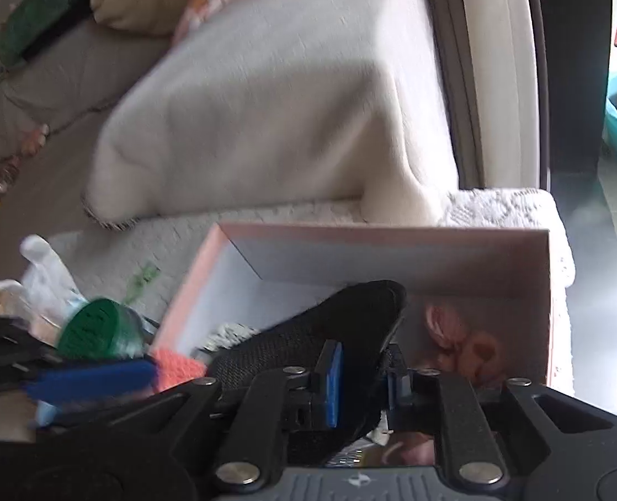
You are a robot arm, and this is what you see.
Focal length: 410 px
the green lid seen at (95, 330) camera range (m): 0.223
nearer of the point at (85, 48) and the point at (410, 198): point at (410, 198)
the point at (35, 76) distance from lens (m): 1.022
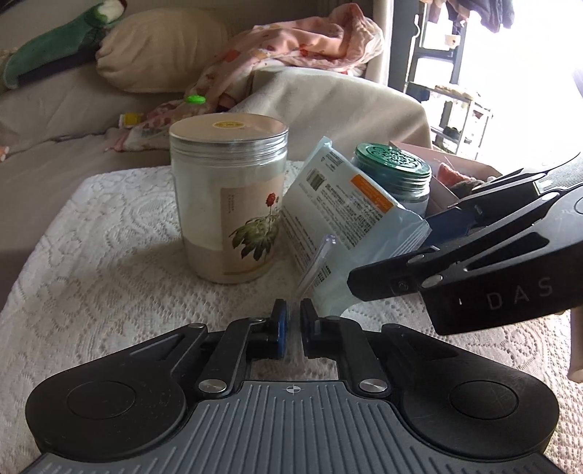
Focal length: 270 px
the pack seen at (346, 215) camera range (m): 0.174
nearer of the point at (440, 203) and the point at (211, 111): point at (440, 203)
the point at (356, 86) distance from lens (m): 0.321
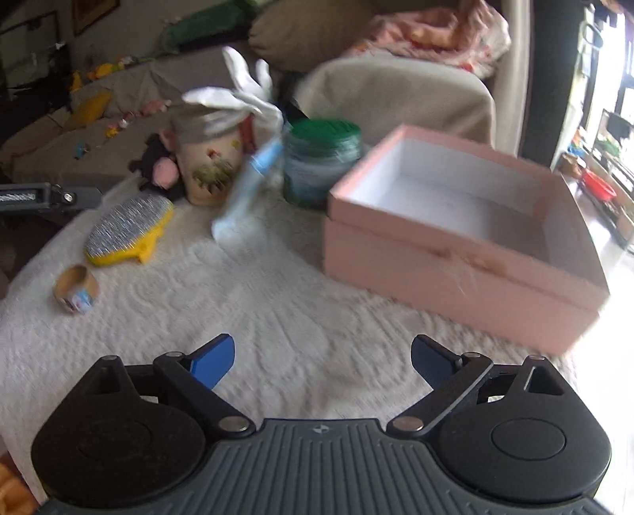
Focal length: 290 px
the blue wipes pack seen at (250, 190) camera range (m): 0.228
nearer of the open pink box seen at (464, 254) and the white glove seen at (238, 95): open pink box
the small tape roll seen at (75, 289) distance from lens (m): 0.188
